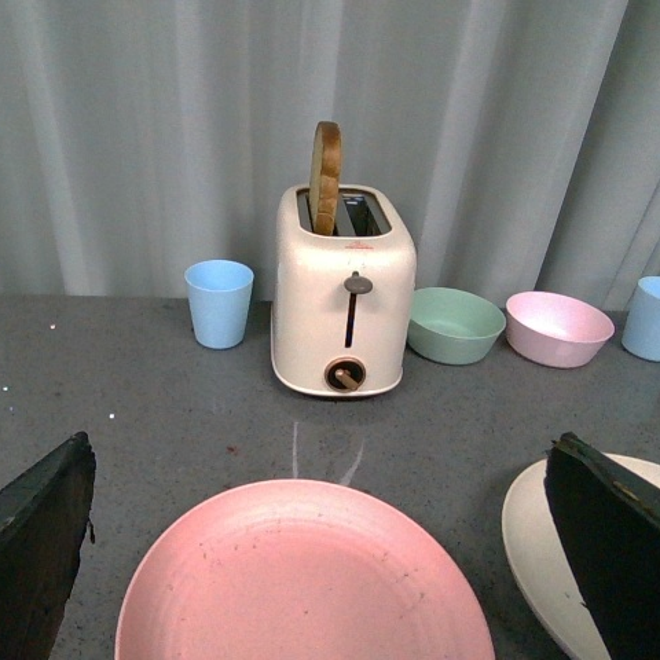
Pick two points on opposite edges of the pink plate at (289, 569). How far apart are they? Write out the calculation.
Physical size ≈ 21.7 cm
Opposite edges: (138, 569), (458, 569)
Apparent size = 458 − 138 = 320 px
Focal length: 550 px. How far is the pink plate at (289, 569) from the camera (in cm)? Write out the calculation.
Distance = focal length × physical size / apparent size = 550 × 21.7 / 320 = 37.3 cm
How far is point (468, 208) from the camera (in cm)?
70.0
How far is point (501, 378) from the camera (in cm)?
61.2
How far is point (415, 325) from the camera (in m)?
0.63
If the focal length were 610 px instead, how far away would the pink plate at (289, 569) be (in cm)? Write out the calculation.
Distance = focal length × physical size / apparent size = 610 × 21.7 / 320 = 41.4 cm
